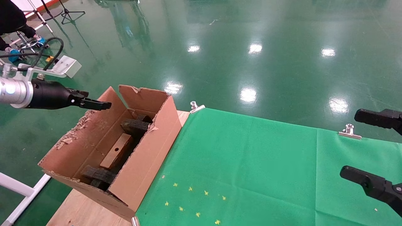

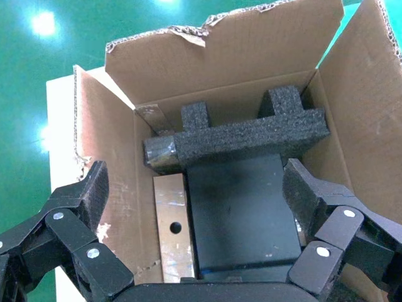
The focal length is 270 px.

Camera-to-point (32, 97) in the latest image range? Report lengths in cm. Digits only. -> 48
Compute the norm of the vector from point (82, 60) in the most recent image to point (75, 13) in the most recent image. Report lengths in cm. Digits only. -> 10
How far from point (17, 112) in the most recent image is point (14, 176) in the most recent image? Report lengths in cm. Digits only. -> 12
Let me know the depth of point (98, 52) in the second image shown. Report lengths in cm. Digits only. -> 48
